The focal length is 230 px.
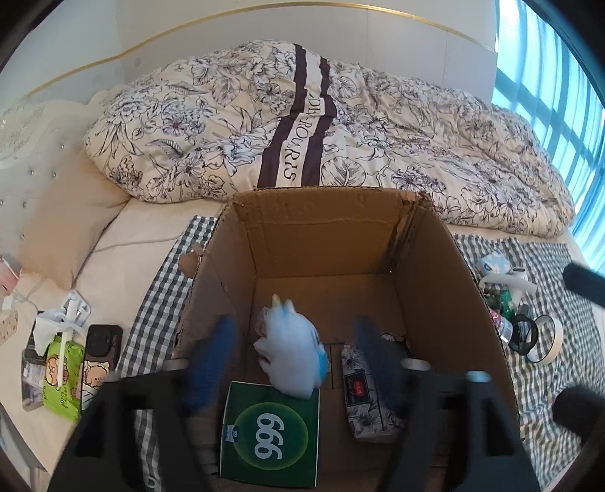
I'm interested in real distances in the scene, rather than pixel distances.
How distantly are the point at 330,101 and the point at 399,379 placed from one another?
710 mm

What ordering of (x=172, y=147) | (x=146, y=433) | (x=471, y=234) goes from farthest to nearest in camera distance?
(x=172, y=147)
(x=471, y=234)
(x=146, y=433)

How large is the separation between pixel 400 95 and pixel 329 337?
733 millimetres

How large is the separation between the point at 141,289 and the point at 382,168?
0.510 m

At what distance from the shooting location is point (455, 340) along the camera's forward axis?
0.549 ft

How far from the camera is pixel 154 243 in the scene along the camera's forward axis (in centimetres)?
41.0

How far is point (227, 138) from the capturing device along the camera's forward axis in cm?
48.8

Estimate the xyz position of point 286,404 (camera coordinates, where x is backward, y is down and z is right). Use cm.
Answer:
(-16.1, 11.6, -0.5)

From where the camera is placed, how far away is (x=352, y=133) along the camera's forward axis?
1.740 feet

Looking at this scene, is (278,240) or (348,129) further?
(348,129)

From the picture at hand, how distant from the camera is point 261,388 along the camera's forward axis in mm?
170

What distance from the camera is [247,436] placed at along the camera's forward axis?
0.468 ft

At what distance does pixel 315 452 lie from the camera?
0.437 feet

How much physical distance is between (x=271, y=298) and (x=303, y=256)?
0.074 meters

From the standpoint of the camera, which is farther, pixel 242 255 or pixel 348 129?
pixel 348 129

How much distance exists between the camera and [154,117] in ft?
1.430

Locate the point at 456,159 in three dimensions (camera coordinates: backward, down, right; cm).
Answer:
(-44.5, -25.5, 41.6)
